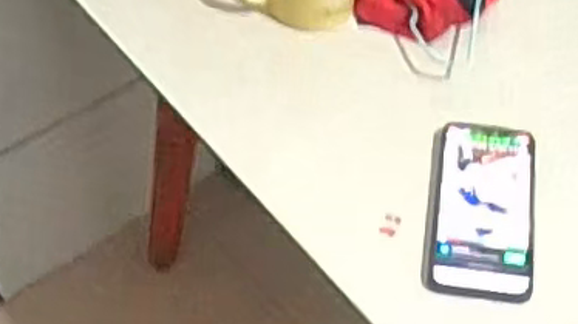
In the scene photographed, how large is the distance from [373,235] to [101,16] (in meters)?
0.358

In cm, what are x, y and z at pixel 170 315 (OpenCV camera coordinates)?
(-19.7, 25.9, 153.2)

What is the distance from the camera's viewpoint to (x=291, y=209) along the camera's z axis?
0.755 meters

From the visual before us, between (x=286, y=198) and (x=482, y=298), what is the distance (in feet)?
0.605

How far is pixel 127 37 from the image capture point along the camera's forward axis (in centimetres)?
87.7

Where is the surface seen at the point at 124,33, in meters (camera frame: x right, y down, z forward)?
(-0.156, -0.123, 0.884)

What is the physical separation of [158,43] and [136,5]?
0.185ft

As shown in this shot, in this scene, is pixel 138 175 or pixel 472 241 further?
pixel 138 175

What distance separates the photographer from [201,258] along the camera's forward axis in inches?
59.27

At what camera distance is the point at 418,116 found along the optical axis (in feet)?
2.713

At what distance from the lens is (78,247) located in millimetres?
1532

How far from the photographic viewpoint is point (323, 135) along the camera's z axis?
0.814 metres

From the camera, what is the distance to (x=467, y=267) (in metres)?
0.700

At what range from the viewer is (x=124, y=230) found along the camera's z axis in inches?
59.82

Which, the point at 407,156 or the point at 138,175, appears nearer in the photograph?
the point at 407,156

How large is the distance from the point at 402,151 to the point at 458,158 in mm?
53

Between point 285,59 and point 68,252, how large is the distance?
78.8 centimetres

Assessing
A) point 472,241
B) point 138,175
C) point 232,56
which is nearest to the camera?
point 472,241

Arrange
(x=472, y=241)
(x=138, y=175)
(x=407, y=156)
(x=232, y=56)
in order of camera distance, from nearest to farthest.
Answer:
(x=472, y=241)
(x=407, y=156)
(x=232, y=56)
(x=138, y=175)

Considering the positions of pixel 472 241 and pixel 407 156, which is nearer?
pixel 472 241

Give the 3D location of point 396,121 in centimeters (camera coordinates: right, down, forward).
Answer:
(9.9, -3.7, 82.4)

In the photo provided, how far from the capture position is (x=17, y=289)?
5.034ft

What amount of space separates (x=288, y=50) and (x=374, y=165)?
0.165 m
